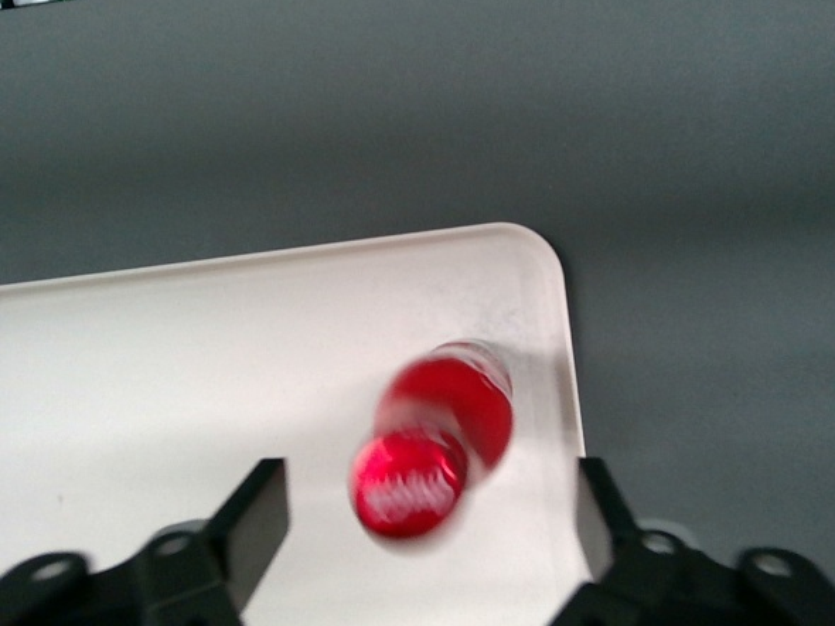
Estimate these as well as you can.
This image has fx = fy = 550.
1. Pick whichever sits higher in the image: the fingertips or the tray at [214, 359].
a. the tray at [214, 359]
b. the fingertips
a.
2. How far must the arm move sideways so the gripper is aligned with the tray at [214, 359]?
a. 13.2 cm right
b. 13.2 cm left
b.
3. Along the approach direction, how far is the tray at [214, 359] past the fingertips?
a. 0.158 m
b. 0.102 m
a.
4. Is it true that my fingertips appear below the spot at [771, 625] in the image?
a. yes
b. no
b.
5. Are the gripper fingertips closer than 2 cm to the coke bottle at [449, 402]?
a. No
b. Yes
a.
